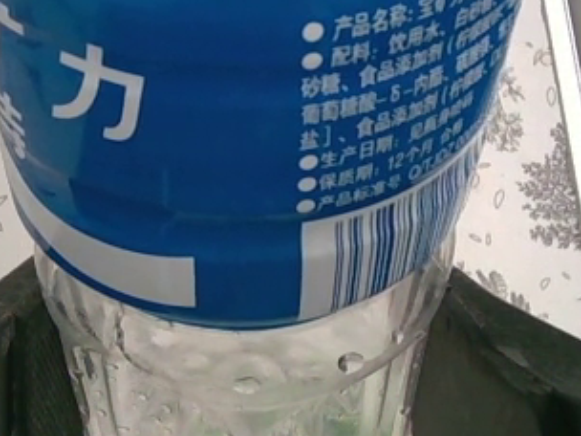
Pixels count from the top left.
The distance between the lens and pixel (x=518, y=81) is 33 centimetres.
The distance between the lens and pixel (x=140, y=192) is 7 centimetres.
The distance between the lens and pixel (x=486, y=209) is 33 centimetres.
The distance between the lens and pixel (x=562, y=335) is 9 centimetres.
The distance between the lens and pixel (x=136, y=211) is 7 centimetres.
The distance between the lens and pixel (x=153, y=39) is 6 centimetres.
